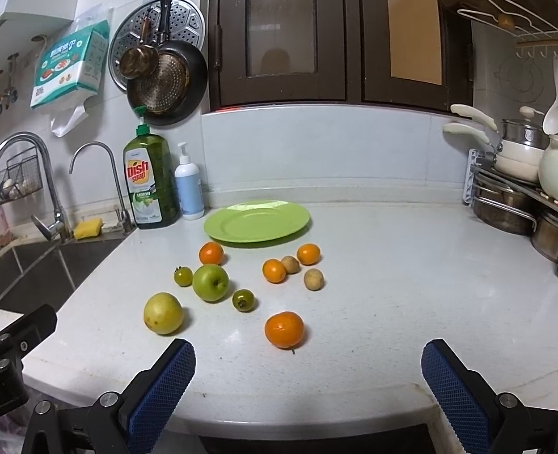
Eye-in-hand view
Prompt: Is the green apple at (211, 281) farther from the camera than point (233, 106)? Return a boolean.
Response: False

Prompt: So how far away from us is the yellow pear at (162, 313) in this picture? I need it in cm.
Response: ~28.4 cm.

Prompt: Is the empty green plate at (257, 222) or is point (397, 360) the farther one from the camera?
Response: The empty green plate at (257, 222).

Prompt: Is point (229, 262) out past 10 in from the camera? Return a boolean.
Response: True

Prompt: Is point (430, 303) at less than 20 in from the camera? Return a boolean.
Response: True

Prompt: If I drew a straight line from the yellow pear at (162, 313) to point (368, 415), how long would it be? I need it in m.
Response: ~0.240 m.

